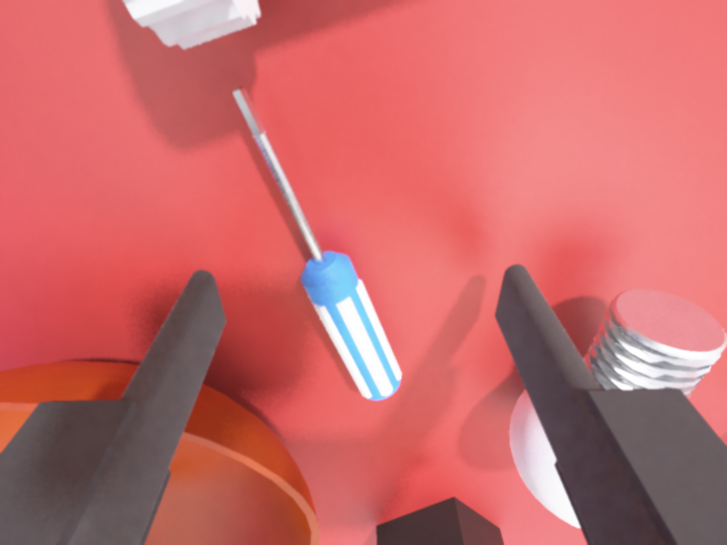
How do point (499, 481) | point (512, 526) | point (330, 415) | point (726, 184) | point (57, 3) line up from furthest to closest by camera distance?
point (512, 526) → point (499, 481) → point (330, 415) → point (726, 184) → point (57, 3)

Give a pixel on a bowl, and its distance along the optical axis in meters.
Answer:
(201,474), 0.183 meters

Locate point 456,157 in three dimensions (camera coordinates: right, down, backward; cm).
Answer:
(2.4, -2.9, -10.4)

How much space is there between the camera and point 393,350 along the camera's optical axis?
0.145 metres

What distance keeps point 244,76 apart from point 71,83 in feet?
0.127

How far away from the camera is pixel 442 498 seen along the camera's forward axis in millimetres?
211

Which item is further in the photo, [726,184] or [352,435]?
[352,435]

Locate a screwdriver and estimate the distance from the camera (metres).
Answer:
(332, 285), 0.108 metres

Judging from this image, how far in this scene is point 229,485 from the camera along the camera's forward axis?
7.17 inches

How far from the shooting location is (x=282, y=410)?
16.4 centimetres

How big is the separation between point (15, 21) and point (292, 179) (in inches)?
2.51

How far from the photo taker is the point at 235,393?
15.7 centimetres

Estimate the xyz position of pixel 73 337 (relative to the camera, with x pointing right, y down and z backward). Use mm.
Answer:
(-98, 22, -137)

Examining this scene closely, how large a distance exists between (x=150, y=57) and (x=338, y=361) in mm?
106

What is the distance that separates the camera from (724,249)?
0.123 m

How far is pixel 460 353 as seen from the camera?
0.481 feet

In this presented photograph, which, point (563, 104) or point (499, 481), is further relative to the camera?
point (499, 481)

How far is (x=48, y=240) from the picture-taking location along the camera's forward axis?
0.115 m

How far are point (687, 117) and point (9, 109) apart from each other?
0.161 metres
